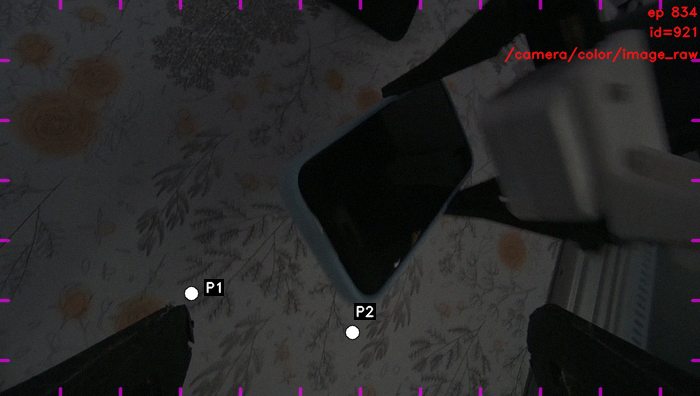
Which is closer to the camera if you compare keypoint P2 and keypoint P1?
Keypoint P1.

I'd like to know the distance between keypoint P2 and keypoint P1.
About 124 millimetres.

